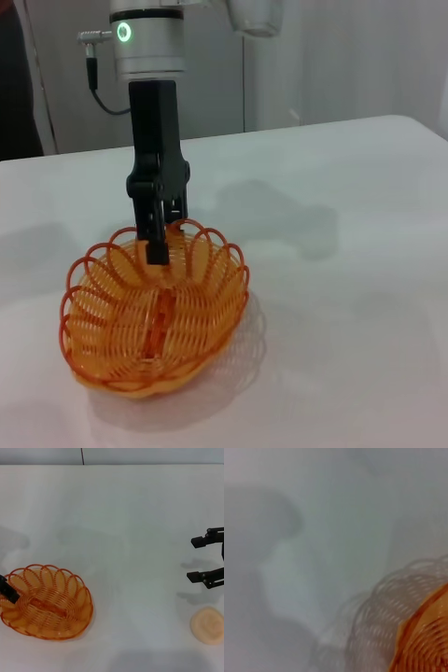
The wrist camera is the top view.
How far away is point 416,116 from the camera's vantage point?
2.999ft

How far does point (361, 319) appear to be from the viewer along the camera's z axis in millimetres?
475

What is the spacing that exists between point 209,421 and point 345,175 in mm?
397

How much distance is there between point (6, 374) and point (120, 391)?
0.107m

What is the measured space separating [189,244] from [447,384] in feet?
0.730

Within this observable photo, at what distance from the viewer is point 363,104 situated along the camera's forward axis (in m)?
1.100

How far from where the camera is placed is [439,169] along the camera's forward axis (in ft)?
2.324

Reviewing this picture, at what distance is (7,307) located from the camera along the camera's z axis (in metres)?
0.482

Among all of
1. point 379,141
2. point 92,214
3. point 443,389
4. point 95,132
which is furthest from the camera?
point 95,132

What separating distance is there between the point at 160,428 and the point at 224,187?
33.9cm

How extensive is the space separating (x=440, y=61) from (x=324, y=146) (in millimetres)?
229

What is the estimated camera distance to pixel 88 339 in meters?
0.410

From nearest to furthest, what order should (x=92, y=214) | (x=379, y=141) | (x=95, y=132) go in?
(x=92, y=214), (x=379, y=141), (x=95, y=132)

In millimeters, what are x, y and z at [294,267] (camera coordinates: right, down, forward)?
(67, 41, 534)

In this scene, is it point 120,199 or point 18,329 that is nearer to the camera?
point 18,329

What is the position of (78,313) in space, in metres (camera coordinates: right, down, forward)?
(-0.110, 0.067, 0.426)

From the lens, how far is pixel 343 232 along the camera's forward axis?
58.7 centimetres

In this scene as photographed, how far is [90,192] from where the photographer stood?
0.651m

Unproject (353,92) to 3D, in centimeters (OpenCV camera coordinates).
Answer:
(25.8, -26.1, 113.2)

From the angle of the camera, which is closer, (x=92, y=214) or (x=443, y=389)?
(x=443, y=389)

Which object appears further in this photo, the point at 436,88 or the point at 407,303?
the point at 436,88

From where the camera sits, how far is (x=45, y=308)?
1.578 ft

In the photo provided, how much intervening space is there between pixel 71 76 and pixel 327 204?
1.298 metres
